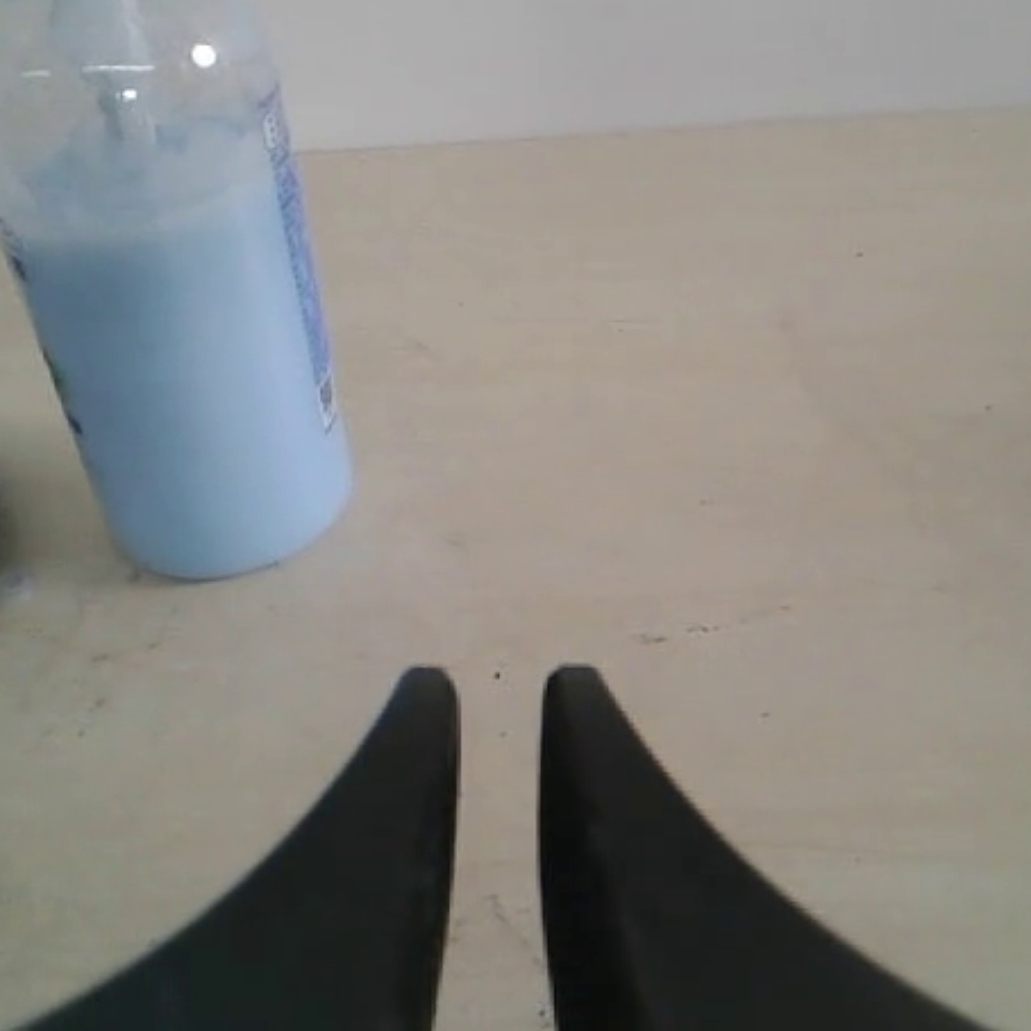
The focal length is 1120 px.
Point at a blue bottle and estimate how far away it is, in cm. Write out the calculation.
Pixel: (116, 94)
Endpoints: (21, 286), (304, 218)
Span in the image = √((304 − 21)² + (286 − 218)²) = 291 px
Actual span ≈ 8.2 cm
Depth = focal length × actual span ÷ span in the image = 1120 × 8.2 ÷ 291 = 31.6 cm
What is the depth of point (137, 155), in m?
0.293
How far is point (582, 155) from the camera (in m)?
0.645
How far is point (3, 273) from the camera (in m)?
0.578
